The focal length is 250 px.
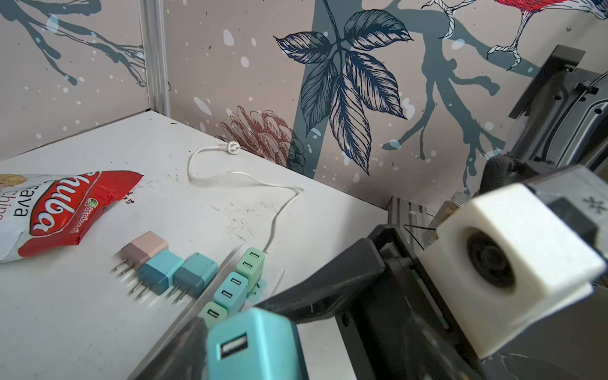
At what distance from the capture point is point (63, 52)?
20.08 inches

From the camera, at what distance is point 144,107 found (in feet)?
2.405

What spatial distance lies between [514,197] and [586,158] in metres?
0.259

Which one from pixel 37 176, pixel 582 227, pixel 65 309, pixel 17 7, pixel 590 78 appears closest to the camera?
pixel 582 227

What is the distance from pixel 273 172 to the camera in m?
0.624

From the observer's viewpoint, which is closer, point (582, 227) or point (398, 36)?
point (582, 227)

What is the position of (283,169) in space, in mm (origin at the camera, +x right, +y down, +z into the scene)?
(-53, -51, 646)

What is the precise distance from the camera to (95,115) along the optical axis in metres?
0.612

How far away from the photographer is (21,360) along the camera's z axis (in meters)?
0.264

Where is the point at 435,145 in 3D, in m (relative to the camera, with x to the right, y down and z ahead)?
(0.298, -0.096, 0.570)

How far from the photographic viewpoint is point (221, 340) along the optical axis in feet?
0.326

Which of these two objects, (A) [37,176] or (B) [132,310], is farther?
(A) [37,176]

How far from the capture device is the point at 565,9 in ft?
1.307

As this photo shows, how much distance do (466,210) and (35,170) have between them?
652mm

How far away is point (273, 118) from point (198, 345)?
62.0 cm

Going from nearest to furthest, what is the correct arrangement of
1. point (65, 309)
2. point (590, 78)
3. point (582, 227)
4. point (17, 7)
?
1. point (582, 227)
2. point (590, 78)
3. point (65, 309)
4. point (17, 7)

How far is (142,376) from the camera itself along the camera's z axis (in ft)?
0.223

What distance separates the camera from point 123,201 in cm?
45.0

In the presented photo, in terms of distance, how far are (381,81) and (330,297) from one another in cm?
50.6

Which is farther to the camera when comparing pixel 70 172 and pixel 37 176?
pixel 70 172

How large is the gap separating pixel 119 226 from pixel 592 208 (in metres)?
0.512

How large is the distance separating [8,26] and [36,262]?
39.4 cm

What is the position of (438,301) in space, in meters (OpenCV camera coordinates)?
(0.072, 0.055, 0.136)
